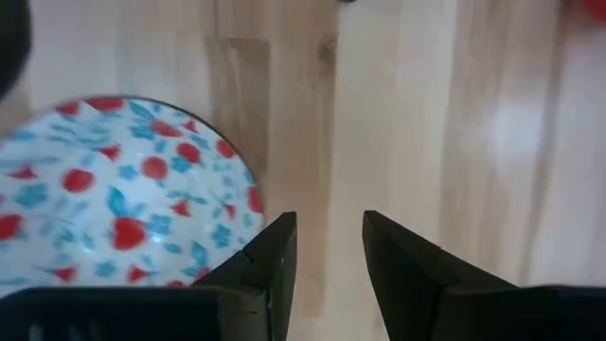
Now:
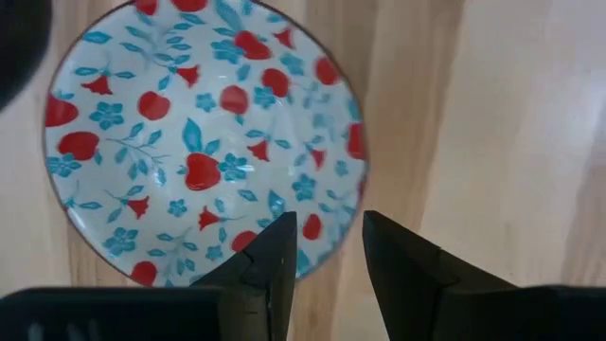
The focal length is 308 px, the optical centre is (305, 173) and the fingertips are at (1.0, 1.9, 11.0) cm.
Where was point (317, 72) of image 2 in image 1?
[219, 149]
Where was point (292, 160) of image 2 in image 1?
[209, 214]
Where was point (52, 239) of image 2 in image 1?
out of view
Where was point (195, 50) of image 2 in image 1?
[115, 133]
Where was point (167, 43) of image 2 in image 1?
[89, 130]
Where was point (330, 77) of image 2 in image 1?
[229, 153]
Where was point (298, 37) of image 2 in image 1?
[200, 126]
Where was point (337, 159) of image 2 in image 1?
[244, 213]
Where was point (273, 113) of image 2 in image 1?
[189, 176]
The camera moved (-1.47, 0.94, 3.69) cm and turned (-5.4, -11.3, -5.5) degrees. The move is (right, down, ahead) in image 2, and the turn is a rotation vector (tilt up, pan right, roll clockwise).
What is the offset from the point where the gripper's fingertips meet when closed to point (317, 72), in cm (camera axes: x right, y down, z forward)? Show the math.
Same point in image 1: (219, 149)
Lens distortion: small
Corrected for the turn = (219, 149) rotated by (5.4, 11.3, 5.5) degrees = (285, 116)
Shift in y = 116 - 72 = 44 px
Pixels from centre = 116 - 173 = -57 px
Depth = (focal length × move down - pixels from centre × move ahead) / shift = (308 × 0.94 - (-57) × 3.69) / 44 = (289.52 - (-210.33)) / 44 = 499.85 / 44 = 11.4 cm
Right of the camera = (x - centre x) × depth / focal length = (317 - 305) × 11.4 / 308 = 0.4 cm
Down from the camera = (y - centre y) × depth / focal length = (72 - 173) × 11.4 / 308 = -3.7 cm
Offset = (right, down, depth) - fingertips = (0.4, -3.7, 11.4) - (1.0, 1.9, 11.0) = (-0.6, -5.6, 0.4) cm
Is that point where the fingertips would close? no
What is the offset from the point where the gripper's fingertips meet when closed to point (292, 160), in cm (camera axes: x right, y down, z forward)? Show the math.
Same point in image 1: (209, 214)
Lens distortion: small
Corrected for the turn = (209, 214) rotated by (5.4, 11.3, 5.5) degrees = (271, 178)
Shift in x = 271 - 292 = -21 px
Pixels from centre = 271 - 305 = -34 px
Depth = (focal length × move right - pixels from centre × move ahead) / shift = (308 × (-1.47) - (-34) × 3.69) / (-21) = (-452.76 - (-125.46)) / (-21) = -327.3 / (-21) = 15.6 cm
Right of the camera = (x - centre x) × depth / focal length = (292 - 305) × 15.6 / 308 = -0.7 cm
Down from the camera = (y - centre y) × depth / focal length = (160 - 173) × 15.6 / 308 = -0.7 cm
Offset = (right, down, depth) - fingertips = (-0.7, -0.7, 15.6) - (1.0, 1.9, 11.0) = (-1.7, -2.6, 4.6) cm
Is that point where the fingertips would close? no
